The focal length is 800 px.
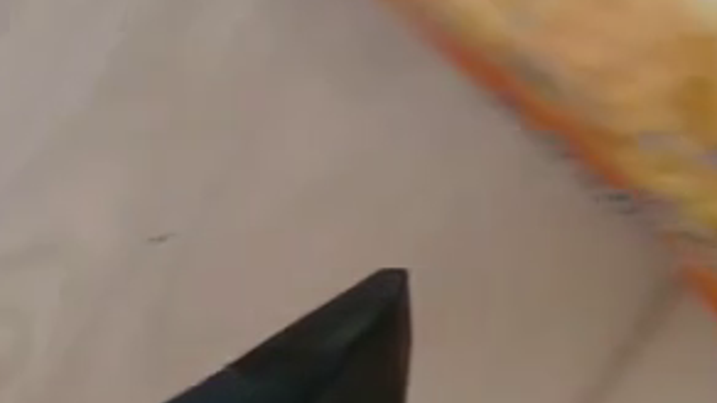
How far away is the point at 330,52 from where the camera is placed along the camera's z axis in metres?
0.158

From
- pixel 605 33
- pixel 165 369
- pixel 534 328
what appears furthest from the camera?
pixel 165 369

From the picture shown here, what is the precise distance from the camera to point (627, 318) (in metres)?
0.144

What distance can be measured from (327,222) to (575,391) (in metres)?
0.058

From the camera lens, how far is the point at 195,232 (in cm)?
17.0

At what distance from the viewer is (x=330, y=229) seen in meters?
0.161

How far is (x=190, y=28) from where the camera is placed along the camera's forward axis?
0.166 m

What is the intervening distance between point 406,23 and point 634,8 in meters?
0.053

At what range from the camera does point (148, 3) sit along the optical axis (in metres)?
0.169

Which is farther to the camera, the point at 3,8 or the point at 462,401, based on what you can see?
the point at 3,8

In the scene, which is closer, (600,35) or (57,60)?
(600,35)

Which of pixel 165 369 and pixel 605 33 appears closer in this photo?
pixel 605 33

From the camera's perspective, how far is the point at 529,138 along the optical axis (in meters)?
0.147

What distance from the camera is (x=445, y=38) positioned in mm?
127

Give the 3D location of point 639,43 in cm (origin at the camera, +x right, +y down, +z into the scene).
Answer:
(4.1, -2.3, 11.0)

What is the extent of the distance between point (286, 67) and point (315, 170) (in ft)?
0.069

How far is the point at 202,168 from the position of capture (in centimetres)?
16.8

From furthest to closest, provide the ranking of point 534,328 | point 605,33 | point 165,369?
1. point 165,369
2. point 534,328
3. point 605,33

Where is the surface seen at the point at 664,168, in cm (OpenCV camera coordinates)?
(4.5, -0.5, 11.2)

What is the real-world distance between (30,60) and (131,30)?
23 mm

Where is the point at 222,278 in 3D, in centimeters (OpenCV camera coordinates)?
(-2.6, 1.5, 16.9)

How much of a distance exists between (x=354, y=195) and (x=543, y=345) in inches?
1.84

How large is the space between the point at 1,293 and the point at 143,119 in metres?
0.049
